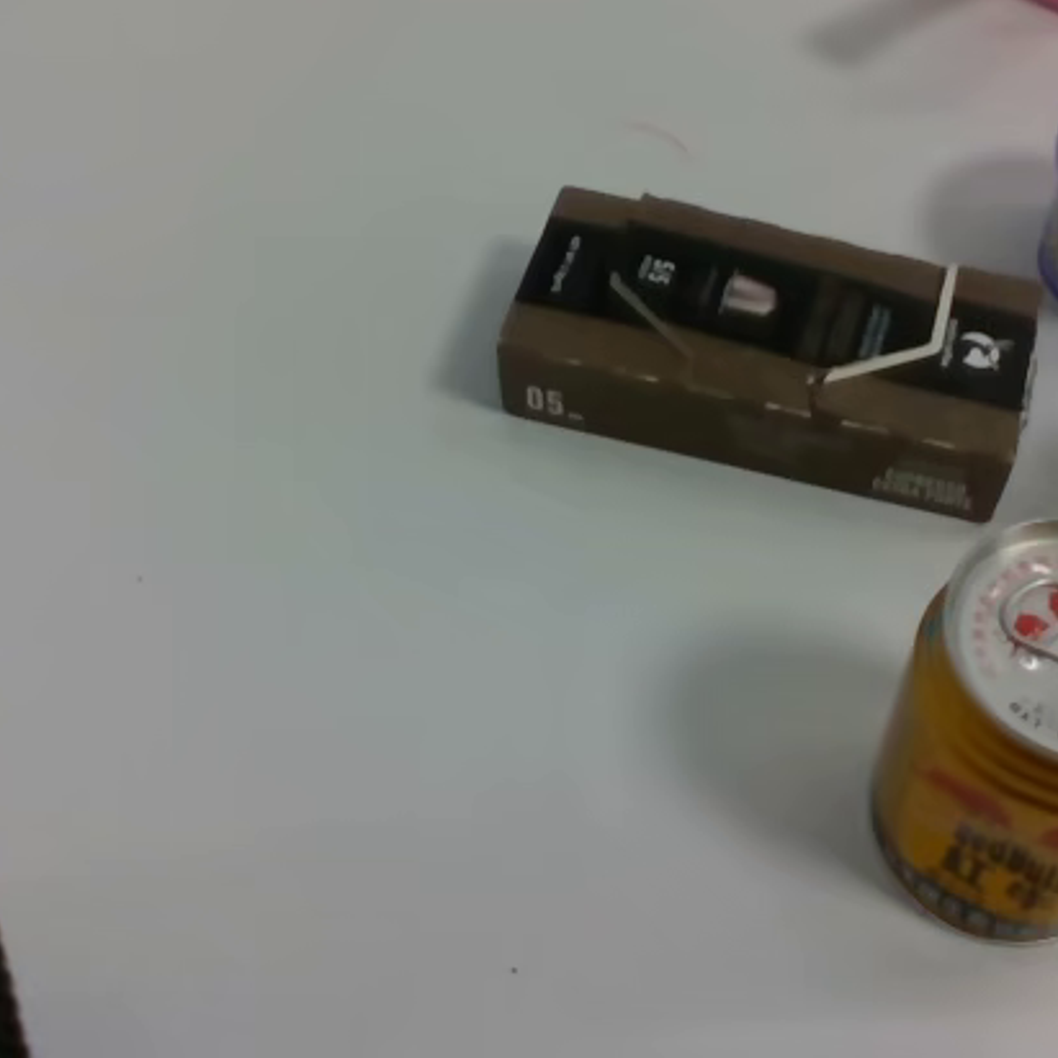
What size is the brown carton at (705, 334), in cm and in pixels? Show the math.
Physical span: about 15.5 cm
Edge pixels: (518, 293), (1026, 406)
Apparent span = sqrt((1026 - 518)^2 + (406 - 293)^2) = 520 px
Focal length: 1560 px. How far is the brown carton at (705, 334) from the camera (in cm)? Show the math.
Distance = focal length * physical span / apparent span = 1560 * 15.5 / 520 = 46.5 cm
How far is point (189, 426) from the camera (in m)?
0.491
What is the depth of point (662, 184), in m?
0.570
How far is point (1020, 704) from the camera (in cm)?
32.9
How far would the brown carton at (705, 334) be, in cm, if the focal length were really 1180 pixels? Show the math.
Distance = focal length * physical span / apparent span = 1180 * 15.5 / 520 = 35.2 cm
